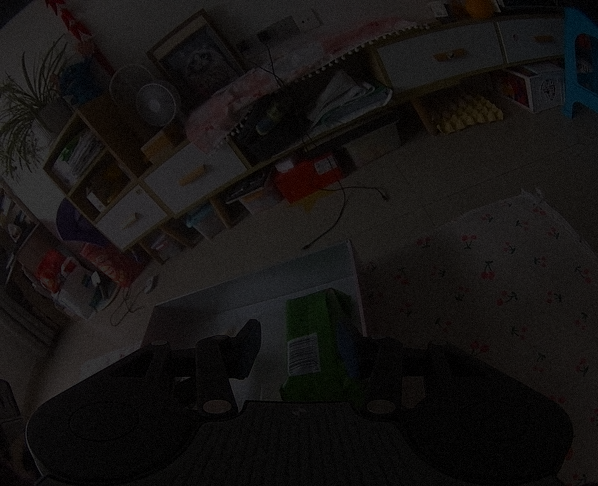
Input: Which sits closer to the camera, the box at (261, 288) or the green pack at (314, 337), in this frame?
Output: The green pack
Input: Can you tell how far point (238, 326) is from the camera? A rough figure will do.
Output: About 0.28 meters
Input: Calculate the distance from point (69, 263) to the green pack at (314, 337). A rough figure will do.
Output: About 1.79 meters
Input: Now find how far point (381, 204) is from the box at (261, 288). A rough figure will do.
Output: About 0.60 meters
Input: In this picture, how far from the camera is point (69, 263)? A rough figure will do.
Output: About 1.27 meters
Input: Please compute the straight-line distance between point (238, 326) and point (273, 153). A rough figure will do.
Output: About 0.71 meters
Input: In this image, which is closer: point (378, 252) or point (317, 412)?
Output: Point (317, 412)
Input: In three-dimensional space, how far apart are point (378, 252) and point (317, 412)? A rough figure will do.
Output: About 0.65 meters
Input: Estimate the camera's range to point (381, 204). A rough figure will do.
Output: About 0.78 meters
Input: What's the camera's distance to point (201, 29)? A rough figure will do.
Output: About 0.72 meters
